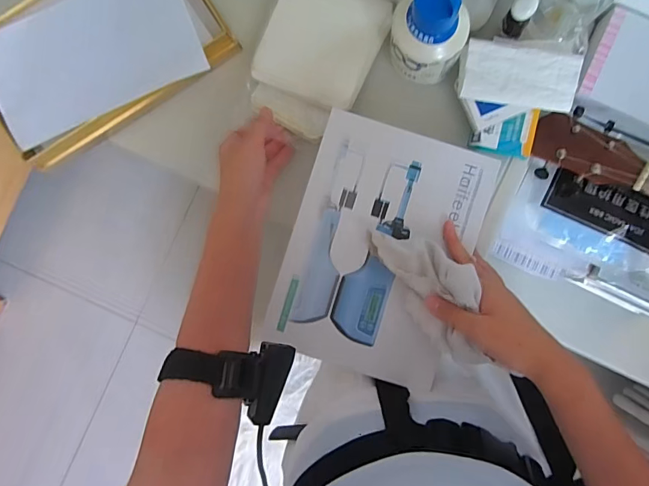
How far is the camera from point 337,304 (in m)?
0.462

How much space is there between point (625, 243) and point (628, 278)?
2.00 inches

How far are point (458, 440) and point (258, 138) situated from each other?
13.21 inches

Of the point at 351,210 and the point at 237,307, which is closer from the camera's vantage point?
the point at 237,307

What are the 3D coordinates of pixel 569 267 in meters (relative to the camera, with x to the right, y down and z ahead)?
(0.332, 0.033, 0.559)

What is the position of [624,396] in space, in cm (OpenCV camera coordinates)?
(79.0, 40.4, 108.6)

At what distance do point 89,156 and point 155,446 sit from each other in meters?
1.408

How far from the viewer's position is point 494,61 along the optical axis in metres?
0.436

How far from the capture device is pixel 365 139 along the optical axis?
448mm

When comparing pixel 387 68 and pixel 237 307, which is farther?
pixel 387 68

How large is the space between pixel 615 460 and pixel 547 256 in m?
0.304

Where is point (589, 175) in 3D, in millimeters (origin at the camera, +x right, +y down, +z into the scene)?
(305, -78, 467)

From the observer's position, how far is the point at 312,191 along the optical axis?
1.514 feet

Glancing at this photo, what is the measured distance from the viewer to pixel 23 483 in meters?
1.876

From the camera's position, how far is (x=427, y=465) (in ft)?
1.150

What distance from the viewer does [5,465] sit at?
72.74 inches

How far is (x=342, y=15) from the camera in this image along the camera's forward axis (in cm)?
50.2

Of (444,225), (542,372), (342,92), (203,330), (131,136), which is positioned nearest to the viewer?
(542,372)

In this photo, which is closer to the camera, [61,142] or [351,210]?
[351,210]

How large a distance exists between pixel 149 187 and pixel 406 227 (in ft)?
4.858

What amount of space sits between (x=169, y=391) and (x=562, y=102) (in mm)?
468

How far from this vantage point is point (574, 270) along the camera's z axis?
55.9 cm

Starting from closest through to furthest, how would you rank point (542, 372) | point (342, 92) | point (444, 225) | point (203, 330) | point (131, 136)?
point (542, 372), point (203, 330), point (444, 225), point (342, 92), point (131, 136)
